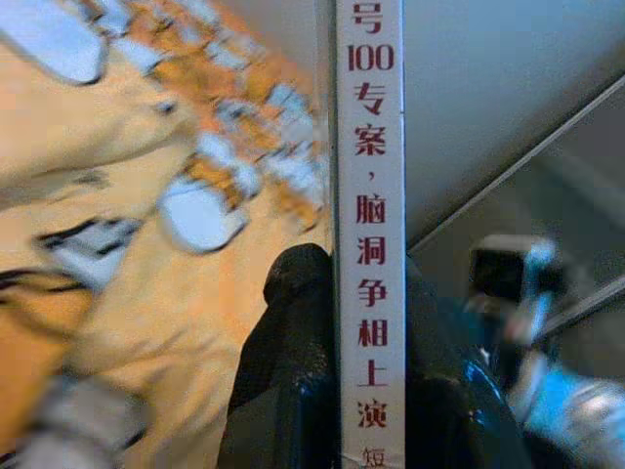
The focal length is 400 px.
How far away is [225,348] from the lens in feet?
1.145

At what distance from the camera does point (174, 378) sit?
300 millimetres

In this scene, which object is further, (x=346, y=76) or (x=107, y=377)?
(x=107, y=377)

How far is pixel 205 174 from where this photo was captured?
50.6 cm

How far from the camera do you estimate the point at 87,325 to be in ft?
0.891

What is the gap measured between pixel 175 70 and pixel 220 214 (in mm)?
326

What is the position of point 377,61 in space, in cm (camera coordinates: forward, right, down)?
(6.2, 1.0, -2.7)

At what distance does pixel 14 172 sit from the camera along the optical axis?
0.272m

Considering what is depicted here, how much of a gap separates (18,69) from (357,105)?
0.418m

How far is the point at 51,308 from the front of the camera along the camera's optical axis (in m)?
0.249

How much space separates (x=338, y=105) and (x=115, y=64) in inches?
19.98

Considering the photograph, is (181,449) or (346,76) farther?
(181,449)

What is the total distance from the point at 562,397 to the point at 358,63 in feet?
0.971

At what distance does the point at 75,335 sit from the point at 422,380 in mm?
260

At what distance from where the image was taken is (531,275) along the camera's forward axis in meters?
0.250

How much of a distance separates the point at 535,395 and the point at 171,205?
36.7 cm

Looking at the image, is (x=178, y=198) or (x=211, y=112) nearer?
(x=178, y=198)

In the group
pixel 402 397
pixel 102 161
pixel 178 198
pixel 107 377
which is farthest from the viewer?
pixel 178 198

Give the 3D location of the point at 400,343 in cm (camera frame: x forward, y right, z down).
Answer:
(6.0, 1.3, 1.6)

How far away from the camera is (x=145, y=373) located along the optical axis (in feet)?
0.946

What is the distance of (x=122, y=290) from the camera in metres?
0.314

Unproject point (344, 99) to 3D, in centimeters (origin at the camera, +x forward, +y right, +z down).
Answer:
(6.2, 0.4, -2.1)

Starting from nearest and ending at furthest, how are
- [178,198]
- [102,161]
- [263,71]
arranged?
[102,161] < [178,198] < [263,71]
